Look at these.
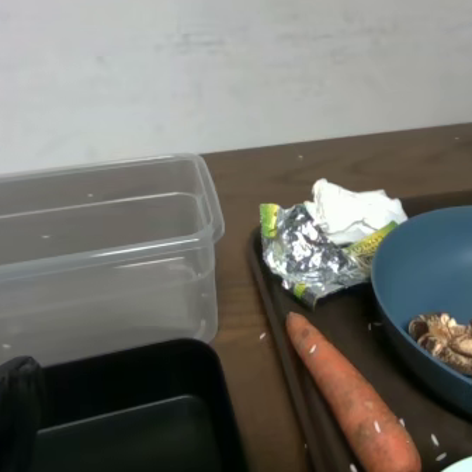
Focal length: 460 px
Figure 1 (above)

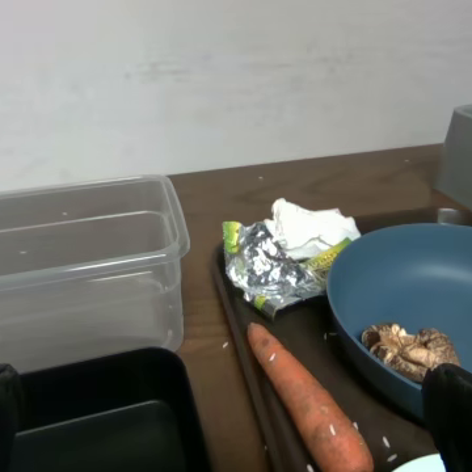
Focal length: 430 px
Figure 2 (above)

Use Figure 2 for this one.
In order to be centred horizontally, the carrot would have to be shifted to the left.
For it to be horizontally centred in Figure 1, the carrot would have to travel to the left.
